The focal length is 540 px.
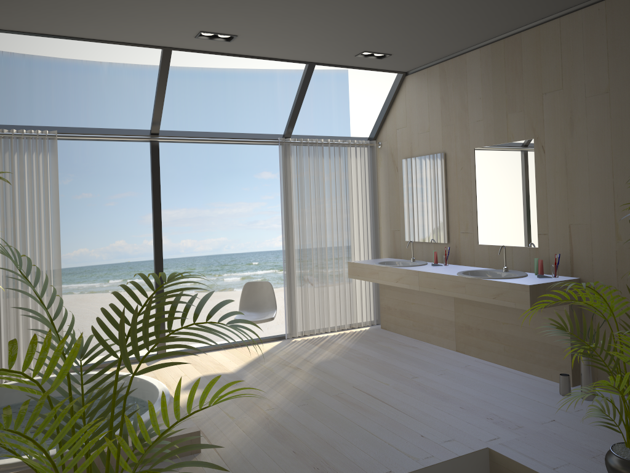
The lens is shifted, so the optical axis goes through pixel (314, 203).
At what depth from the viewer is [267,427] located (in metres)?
3.41

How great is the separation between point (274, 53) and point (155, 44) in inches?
40.4

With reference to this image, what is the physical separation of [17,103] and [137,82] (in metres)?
3.02

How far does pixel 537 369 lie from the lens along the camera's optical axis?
419 cm

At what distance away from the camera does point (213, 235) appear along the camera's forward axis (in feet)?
51.1

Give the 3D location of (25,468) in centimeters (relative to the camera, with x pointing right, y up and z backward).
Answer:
(-143, -130, -268)

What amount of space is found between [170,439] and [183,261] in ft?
41.6

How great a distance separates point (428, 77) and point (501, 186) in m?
1.44

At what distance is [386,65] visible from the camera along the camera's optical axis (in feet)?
17.8

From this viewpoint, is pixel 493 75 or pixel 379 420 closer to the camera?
pixel 379 420

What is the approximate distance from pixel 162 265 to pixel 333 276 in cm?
180

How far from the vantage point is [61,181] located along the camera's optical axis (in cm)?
1410

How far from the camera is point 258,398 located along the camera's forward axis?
3.93 metres

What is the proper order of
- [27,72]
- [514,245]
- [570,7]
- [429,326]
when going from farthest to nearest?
[27,72] > [429,326] > [514,245] > [570,7]

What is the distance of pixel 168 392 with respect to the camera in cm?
366

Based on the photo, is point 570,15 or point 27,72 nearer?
point 570,15

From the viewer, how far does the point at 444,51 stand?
16.4 feet

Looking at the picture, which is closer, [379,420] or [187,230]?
[379,420]

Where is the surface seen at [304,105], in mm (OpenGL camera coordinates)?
(-321, 2941, -16233)

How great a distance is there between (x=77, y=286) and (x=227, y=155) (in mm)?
5347

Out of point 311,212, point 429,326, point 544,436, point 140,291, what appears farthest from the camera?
point 311,212

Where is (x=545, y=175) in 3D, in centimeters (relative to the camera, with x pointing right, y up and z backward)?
(179, 22, -424)

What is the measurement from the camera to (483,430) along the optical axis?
10.6 feet
